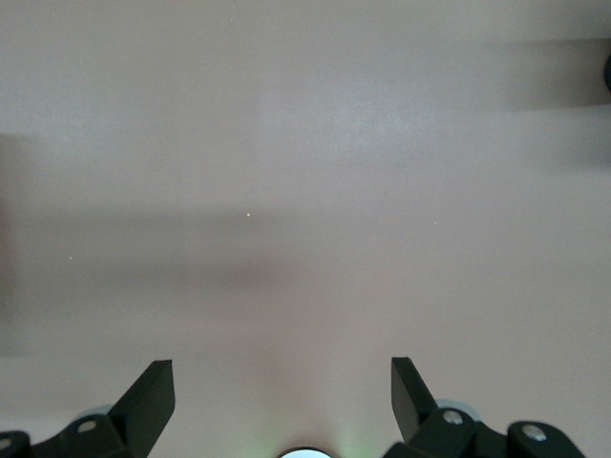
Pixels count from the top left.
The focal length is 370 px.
[request] depth of the spot at column 473, row 75
In inches, please. Answer in a sentence.
[reply] The depth of the spot at column 473, row 75 is 22.6 inches.
[request] What's the distance from my viewpoint to the spot at column 388, row 60? In inches, please. Answer in a sentence.
[reply] As far as I can tell, the spot at column 388, row 60 is 22.4 inches from the camera.
[request] Depth estimate for the spot at column 9, row 176, please. In inches, please. Answer in a sentence.
[reply] Measured from the camera, the spot at column 9, row 176 is 23.6 inches away.
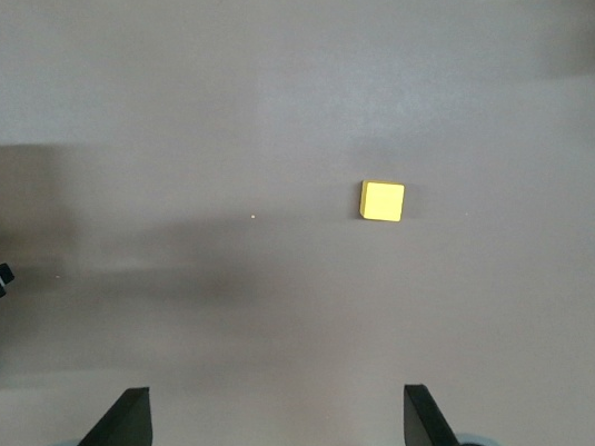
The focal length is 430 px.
[request] depth of the spot at column 404, row 72
In inches, please. Answer in a sentence.
[reply] The depth of the spot at column 404, row 72 is 23.4 inches.
[request] What's the distance from my viewpoint to the spot at column 344, row 420? In inches, please. Answer in a sentence.
[reply] As far as I can tell, the spot at column 344, row 420 is 27.2 inches from the camera.
[request] Depth estimate for the spot at column 226, row 415, please. In inches, please. Answer in a sentence.
[reply] Measured from the camera, the spot at column 226, row 415 is 27.4 inches away.
